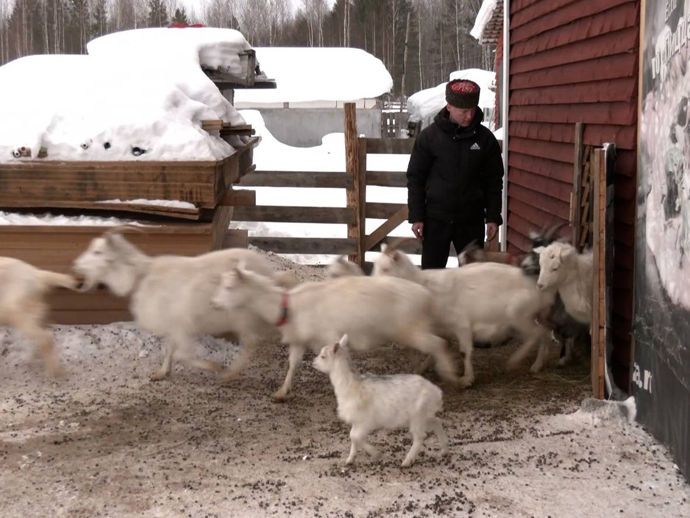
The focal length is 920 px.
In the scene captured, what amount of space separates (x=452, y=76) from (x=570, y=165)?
3573 centimetres

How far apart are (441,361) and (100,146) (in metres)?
3.38

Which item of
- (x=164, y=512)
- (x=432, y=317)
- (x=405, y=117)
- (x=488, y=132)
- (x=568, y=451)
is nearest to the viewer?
(x=164, y=512)

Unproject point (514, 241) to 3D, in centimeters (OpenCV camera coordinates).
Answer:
(202, -20, 1097)

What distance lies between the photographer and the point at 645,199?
18.2ft

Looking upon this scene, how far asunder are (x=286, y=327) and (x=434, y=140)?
8.86 feet

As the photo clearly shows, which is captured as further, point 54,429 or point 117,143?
point 117,143

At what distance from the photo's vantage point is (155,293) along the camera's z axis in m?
6.57

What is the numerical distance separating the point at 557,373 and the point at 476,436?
1.70 meters

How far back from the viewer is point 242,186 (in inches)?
580

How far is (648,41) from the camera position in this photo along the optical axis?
559 centimetres

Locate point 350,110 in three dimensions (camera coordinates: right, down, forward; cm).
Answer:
(7, -179, 1112)

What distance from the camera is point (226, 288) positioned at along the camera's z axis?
6.13 m

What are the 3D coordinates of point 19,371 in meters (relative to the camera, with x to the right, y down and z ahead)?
(-2.47, 0.85, 7.03)

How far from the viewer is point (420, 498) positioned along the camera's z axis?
4.74 meters

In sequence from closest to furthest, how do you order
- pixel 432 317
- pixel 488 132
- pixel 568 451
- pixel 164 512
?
pixel 164 512 → pixel 568 451 → pixel 432 317 → pixel 488 132

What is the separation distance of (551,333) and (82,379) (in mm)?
4150

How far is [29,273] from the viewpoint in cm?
652

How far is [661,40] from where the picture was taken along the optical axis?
5.28m

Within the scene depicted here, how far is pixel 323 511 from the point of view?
15.0ft

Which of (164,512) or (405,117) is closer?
(164,512)

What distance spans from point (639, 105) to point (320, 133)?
30.6 meters
